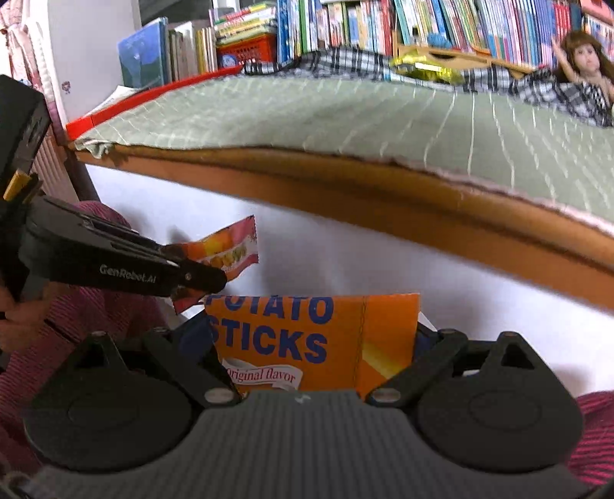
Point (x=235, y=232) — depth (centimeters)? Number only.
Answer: 22.1
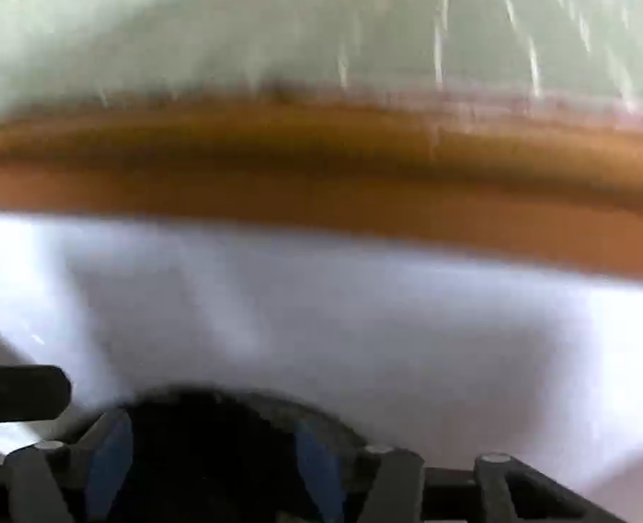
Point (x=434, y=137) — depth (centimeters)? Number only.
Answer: 15.9
